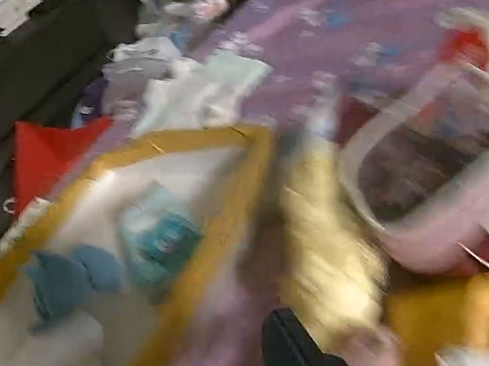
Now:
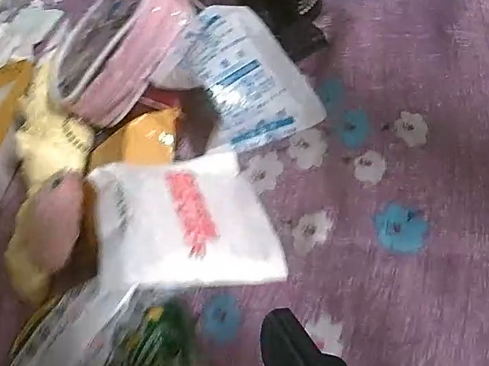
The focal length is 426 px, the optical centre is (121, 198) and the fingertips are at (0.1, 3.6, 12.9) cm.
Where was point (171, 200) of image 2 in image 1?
out of view
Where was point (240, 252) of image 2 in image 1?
out of view
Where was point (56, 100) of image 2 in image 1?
[359, 218]
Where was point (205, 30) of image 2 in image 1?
out of view
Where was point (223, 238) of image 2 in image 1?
out of view
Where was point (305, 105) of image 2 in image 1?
out of view
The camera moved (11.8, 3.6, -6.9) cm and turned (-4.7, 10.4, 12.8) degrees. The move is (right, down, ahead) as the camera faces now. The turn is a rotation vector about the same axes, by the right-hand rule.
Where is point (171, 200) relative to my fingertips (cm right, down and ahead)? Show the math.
In image 1: out of view, so can't triangulate
Depth by eye ≈ 18.1 cm
Right of the camera = (x − centre x) × depth ÷ focal length = (171 − 121) × 18.1 ÷ 426 = 2.1 cm
Down from the camera = (y − centre y) × depth ÷ focal length = (200 − 198) × 18.1 ÷ 426 = 0.1 cm
Offset = (right, down, depth) − fingertips = (2.1, 0.1, 18.1) − (0.1, 3.6, 12.9) = (2.0, -3.5, 5.2) cm
Between the fingers? no
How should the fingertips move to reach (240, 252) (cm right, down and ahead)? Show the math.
In image 1: out of view, so can't triangulate
Depth by eye ≈ 16.7 cm
Right of the camera ≈ 4.8 cm
Down from the camera ≈ 2.2 cm
Offset = (right, down, depth) − fingertips = (4.8, 2.2, 16.7) − (0.1, 3.6, 12.9) = (4.7, -1.4, 3.8) cm
Between the fingers? no
